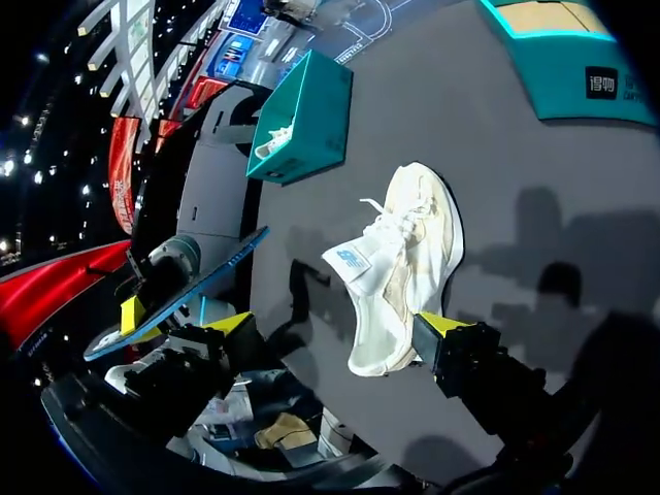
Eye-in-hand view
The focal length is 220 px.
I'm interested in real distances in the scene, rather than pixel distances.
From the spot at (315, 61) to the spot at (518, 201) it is 52 cm.
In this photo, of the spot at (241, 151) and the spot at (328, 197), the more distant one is the spot at (241, 151).
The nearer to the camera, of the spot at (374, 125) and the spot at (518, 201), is the spot at (518, 201).
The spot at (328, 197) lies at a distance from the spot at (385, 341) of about 36 cm.
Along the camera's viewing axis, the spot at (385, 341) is 24 cm out.
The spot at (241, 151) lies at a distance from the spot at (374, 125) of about 250 cm.
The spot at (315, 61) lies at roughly 41 cm from the camera.
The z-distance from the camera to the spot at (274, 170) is 60 cm.
